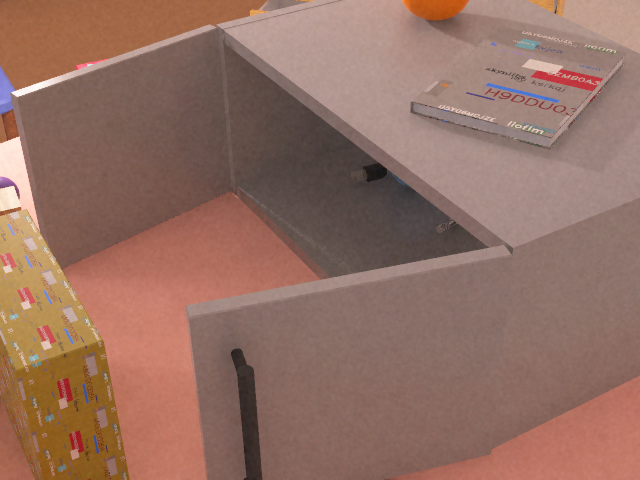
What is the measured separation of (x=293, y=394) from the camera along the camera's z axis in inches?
27.98

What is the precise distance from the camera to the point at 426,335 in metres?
0.71

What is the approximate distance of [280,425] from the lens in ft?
2.38

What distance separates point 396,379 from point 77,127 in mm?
429

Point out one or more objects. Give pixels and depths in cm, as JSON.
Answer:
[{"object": "book", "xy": [520, 86], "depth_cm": 88.3}]

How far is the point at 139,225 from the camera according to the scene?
1074 mm

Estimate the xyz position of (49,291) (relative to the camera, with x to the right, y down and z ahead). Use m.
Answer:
(-0.198, 0.038, 0.734)

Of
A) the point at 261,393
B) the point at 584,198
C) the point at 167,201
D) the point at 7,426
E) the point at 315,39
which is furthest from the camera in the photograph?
the point at 167,201

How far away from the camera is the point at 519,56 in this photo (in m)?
0.93

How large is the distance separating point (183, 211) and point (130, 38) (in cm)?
252.8

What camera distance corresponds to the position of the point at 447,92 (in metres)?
0.88

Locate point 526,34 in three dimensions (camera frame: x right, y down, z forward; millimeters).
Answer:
(200, -199, 974)

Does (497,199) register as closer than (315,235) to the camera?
Yes

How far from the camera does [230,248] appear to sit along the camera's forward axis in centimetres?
105.7

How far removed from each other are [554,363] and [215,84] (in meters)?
0.47

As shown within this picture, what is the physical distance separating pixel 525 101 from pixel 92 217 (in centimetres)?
45.1

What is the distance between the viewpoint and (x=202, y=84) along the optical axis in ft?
3.45

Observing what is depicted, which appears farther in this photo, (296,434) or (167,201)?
(167,201)
